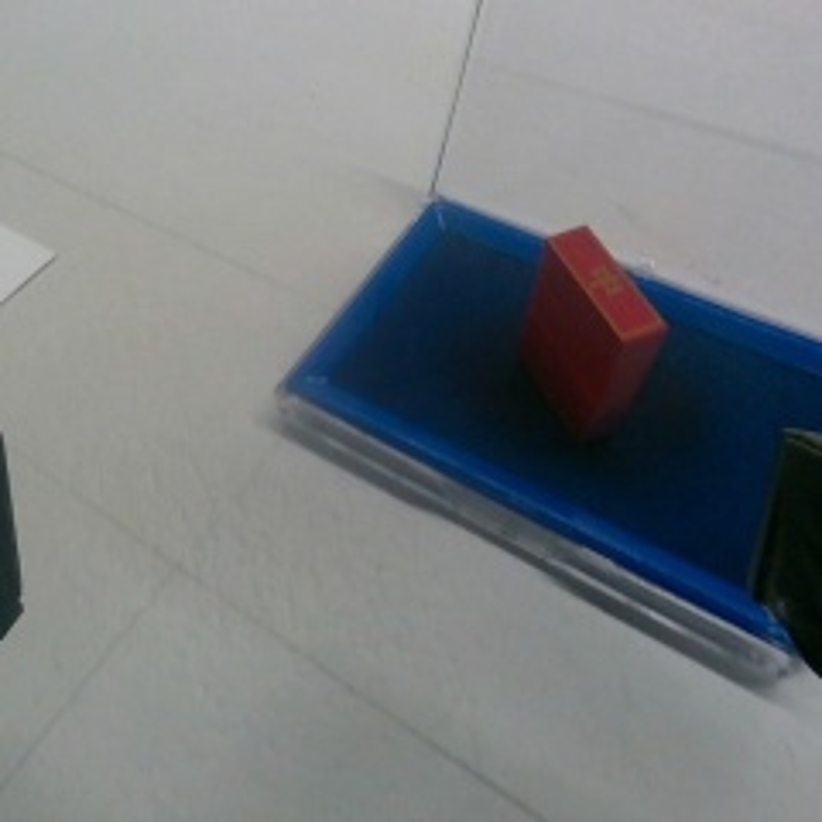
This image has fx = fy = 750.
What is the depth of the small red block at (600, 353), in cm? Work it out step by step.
Actual size ≈ 3.5 cm
Edge pixels: (539, 274), (633, 396)
Apparent size = √((633 - 539)² + (396 - 274)²) = 154 px
Distance = focal length × actual size / apparent size = 750 × 3.5 / 154 = 17.0 cm
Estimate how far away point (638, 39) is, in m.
0.30
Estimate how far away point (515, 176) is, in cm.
26.0
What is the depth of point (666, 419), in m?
0.19
